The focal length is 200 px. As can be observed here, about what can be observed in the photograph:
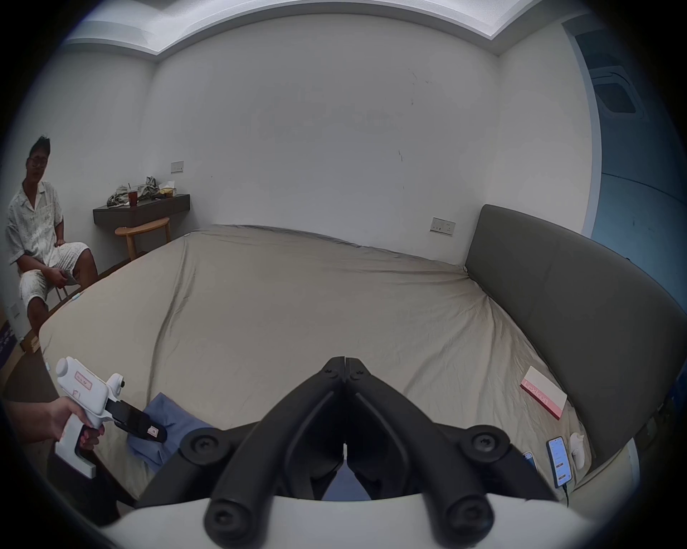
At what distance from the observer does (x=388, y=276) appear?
3.247 ft

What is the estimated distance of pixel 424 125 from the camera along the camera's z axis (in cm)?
102.2

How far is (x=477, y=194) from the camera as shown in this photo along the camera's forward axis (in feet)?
3.840

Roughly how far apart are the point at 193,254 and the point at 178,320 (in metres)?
0.546

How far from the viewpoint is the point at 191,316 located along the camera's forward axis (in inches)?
20.14

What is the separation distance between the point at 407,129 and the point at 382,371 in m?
1.350

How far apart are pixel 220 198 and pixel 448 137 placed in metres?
1.724

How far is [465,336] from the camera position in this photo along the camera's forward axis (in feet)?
2.084

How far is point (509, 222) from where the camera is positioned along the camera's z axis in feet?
2.860

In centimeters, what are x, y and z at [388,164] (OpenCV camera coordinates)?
(28.9, -71.1, 116.9)

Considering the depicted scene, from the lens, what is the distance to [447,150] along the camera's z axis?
1.077m

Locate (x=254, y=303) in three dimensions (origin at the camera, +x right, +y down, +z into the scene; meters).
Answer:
(-0.297, 0.095, 0.642)

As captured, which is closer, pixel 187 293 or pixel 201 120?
pixel 187 293

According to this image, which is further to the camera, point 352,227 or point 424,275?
point 352,227

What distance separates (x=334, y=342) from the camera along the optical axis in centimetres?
54.5

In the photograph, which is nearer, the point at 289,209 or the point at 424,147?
the point at 424,147

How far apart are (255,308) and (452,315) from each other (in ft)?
2.468

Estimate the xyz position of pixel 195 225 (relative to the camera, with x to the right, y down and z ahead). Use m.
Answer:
(-1.297, -0.433, 1.451)

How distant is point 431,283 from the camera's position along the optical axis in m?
1.005

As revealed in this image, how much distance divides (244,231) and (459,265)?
5.319ft

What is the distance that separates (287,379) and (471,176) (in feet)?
5.072
